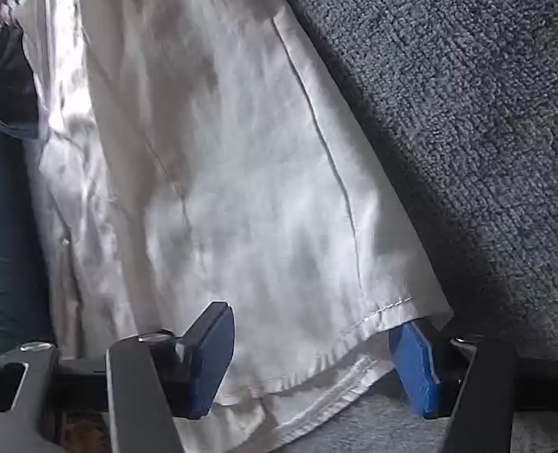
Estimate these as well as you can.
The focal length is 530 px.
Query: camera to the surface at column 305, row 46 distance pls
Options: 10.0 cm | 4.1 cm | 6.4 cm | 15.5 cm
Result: 15.5 cm
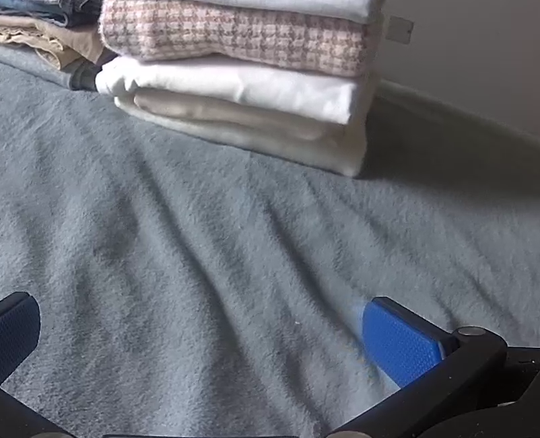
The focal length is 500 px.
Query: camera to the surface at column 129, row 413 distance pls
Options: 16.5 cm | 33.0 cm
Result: 33.0 cm
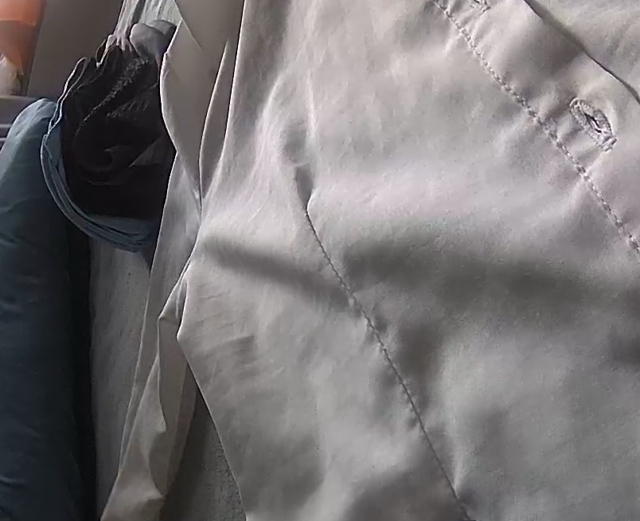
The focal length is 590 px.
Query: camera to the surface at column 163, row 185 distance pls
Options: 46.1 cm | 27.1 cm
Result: 46.1 cm
